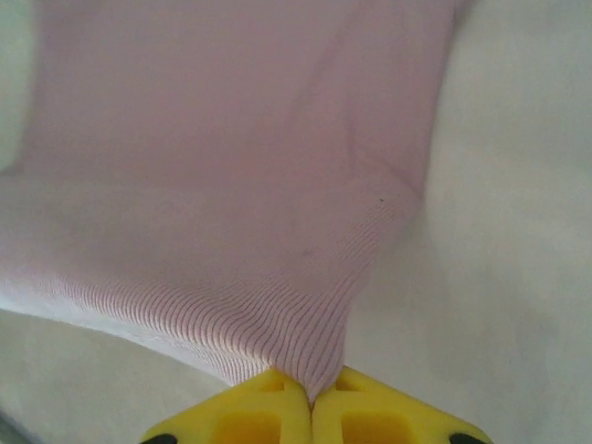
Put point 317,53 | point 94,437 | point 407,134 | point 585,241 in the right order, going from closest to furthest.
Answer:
point 585,241
point 407,134
point 317,53
point 94,437

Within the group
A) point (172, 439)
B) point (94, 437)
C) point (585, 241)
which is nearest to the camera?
point (172, 439)

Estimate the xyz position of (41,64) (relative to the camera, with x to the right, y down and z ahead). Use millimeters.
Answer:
(-237, -146, 405)

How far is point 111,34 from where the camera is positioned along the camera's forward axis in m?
0.372

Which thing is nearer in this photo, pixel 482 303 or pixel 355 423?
pixel 355 423

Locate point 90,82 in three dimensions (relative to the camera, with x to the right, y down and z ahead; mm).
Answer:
(-177, -120, 375)

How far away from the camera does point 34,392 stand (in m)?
0.352

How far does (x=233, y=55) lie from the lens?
0.315m

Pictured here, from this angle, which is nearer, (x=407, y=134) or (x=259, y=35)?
(x=407, y=134)

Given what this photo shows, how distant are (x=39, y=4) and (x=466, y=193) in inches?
16.98

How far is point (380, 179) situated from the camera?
0.841ft

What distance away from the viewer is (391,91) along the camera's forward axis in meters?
0.264

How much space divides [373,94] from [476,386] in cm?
17.7

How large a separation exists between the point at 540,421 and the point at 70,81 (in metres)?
0.428

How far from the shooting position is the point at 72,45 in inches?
15.38

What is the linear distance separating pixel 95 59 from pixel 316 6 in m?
0.204

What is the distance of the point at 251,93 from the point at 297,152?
0.059 metres

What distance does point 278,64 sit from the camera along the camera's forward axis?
0.977ft

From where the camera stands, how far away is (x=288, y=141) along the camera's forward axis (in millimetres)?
286

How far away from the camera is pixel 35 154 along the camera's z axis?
391mm

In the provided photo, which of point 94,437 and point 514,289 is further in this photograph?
point 94,437

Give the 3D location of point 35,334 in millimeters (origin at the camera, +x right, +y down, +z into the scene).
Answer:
(-216, 93, 361)
